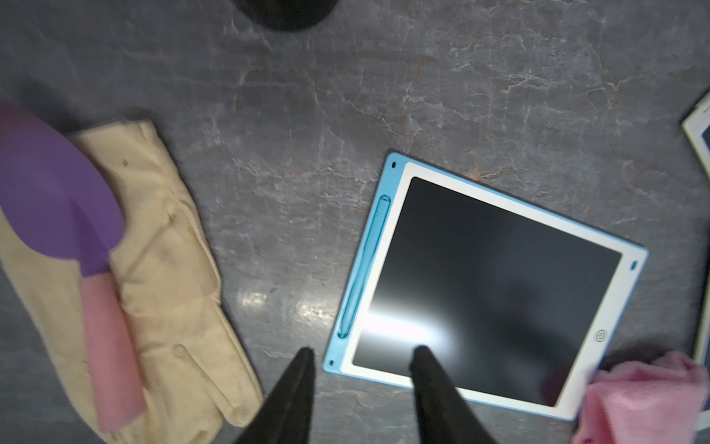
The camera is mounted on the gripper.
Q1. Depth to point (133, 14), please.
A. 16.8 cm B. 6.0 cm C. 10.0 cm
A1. A

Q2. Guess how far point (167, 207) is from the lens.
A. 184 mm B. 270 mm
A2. A

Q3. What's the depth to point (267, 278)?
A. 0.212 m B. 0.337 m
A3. A

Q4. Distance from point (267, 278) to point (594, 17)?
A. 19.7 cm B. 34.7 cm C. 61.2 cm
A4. B

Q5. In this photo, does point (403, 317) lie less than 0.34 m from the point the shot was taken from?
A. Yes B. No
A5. A

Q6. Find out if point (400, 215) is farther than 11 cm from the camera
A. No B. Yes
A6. B

